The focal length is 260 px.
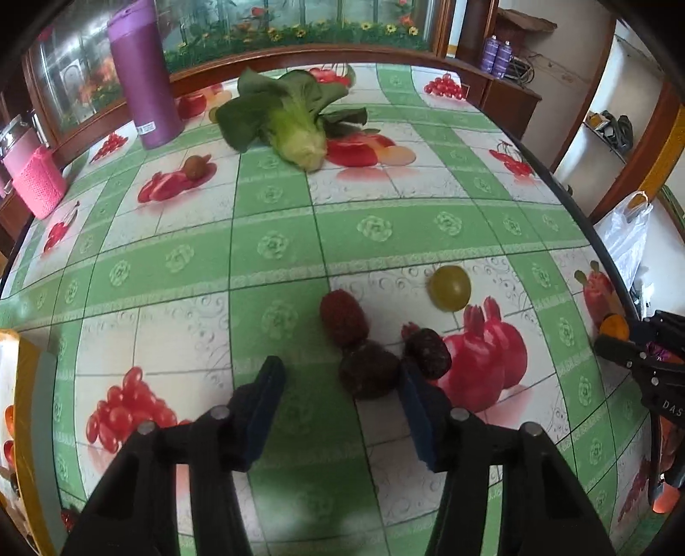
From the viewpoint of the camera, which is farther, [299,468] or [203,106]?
[203,106]

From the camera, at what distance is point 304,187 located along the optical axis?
0.619ft

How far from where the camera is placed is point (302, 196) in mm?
184

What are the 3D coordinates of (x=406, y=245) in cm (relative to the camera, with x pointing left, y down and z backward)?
(-4.4, -3.2, -16.5)

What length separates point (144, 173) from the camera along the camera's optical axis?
0.688 feet

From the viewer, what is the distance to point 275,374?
106 mm

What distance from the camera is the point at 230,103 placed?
156mm

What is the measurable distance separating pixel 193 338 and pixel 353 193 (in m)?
0.148

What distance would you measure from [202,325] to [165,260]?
64mm

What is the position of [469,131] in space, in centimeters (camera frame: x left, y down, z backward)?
(-17.2, -21.4, -26.5)

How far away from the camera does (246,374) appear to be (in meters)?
0.122

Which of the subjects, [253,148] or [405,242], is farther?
[253,148]

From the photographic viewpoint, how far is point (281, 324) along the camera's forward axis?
13.6 cm

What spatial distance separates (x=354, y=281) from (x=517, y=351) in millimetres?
111

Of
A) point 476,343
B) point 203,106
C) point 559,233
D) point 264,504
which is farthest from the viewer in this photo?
point 203,106

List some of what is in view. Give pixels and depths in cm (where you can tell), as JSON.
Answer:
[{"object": "green grape", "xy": [450, 287], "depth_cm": 13.1}, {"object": "table", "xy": [274, 248], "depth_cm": 15.9}, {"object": "leafy cabbage", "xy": [286, 116], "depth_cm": 17.6}, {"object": "dark berry", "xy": [368, 370], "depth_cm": 10.9}, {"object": "purple bottle", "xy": [144, 79]}]

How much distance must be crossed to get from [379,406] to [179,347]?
0.112 m

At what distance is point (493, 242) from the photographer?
0.565 ft
